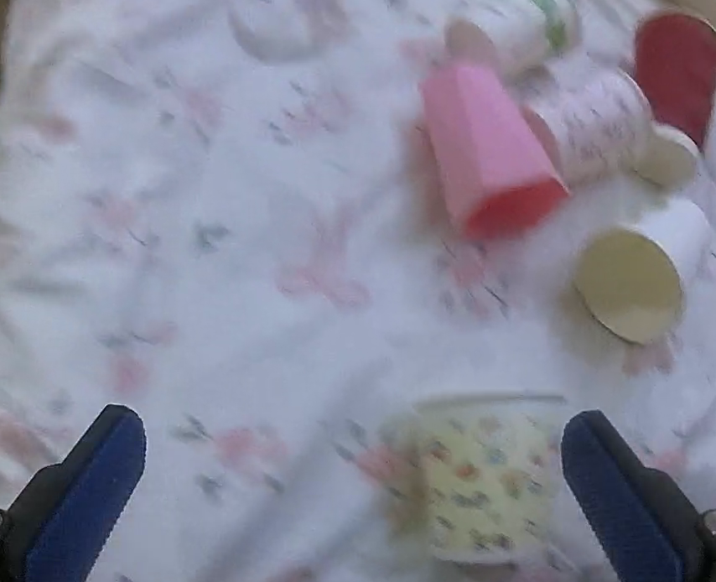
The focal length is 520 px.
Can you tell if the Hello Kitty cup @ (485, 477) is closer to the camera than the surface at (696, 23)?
Yes

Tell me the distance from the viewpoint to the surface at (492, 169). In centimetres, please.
About 24.8 centimetres.

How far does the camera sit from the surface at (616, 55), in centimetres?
It's about 37.6 centimetres away.

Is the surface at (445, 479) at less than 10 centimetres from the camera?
No

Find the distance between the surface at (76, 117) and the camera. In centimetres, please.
I'd say 25.0 centimetres.

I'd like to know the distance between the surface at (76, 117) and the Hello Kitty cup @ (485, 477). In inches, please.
10.9 inches or so.

